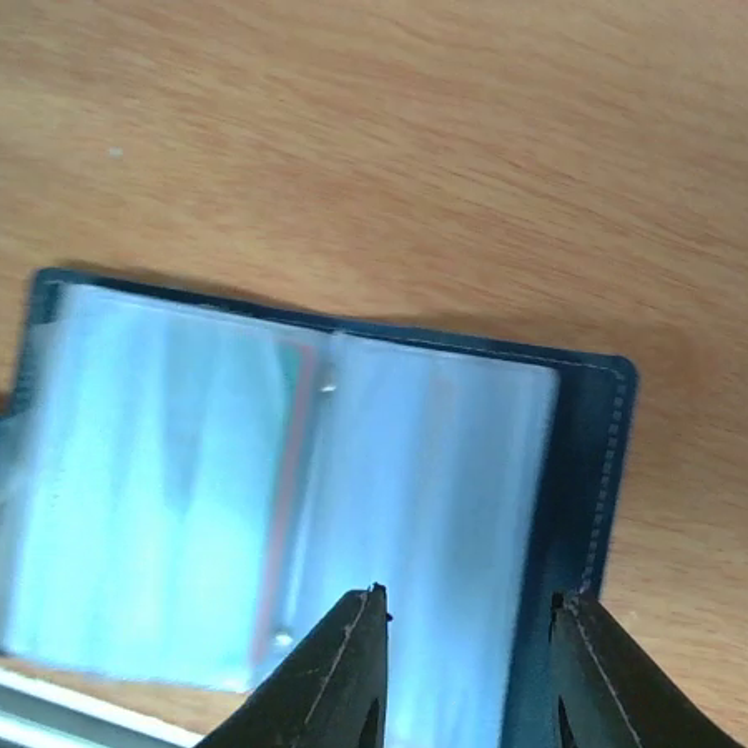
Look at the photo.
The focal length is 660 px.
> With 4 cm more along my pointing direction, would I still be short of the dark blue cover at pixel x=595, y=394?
Yes
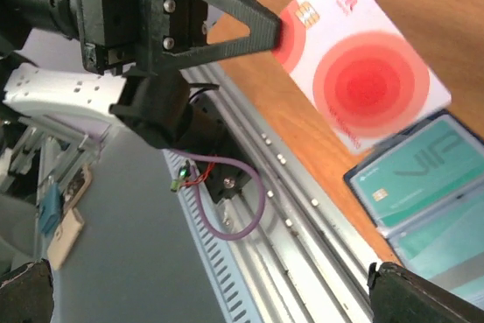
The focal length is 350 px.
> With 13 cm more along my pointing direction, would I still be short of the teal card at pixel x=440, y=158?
Yes
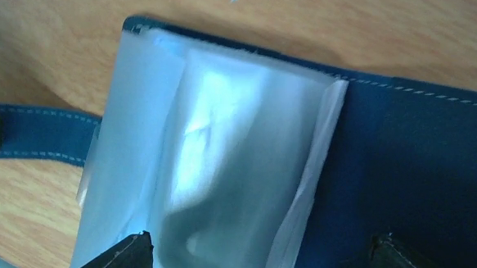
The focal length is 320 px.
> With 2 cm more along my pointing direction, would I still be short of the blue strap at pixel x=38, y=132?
Yes
